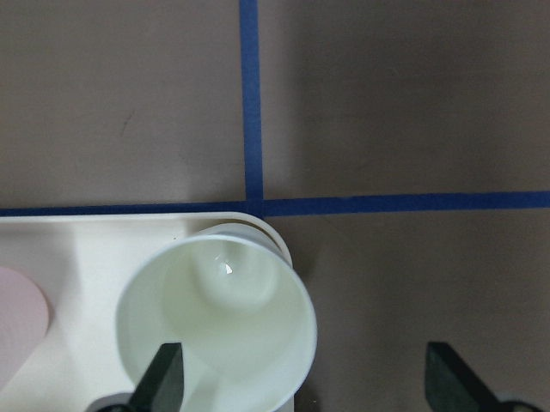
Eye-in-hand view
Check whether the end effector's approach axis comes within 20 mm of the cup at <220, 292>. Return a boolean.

false

